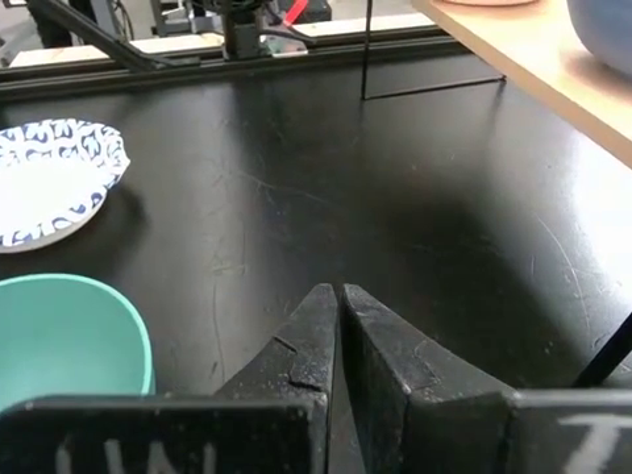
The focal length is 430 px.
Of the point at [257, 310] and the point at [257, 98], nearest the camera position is the point at [257, 310].
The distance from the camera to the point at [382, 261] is 342 mm.
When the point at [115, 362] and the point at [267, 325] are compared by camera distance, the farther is the point at [267, 325].
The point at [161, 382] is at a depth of 268 mm.
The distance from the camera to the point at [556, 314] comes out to 304 mm.
